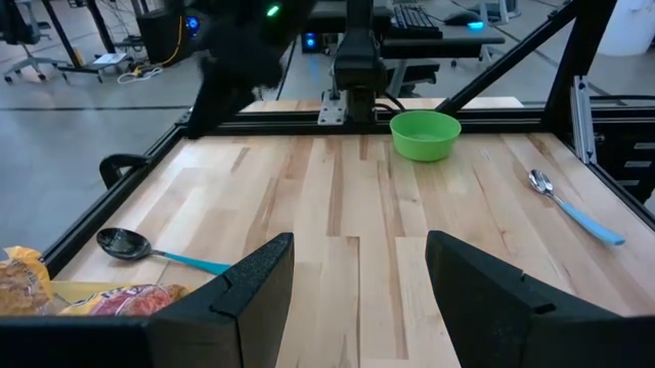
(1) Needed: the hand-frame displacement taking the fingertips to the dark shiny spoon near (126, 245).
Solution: Left: 26.1 cm; down: 15.0 cm; forward: 25.7 cm
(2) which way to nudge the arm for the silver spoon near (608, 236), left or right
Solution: Right
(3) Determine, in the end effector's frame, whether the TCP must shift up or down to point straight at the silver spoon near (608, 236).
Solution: Down
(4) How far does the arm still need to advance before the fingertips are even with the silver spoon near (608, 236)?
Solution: 24.5 cm
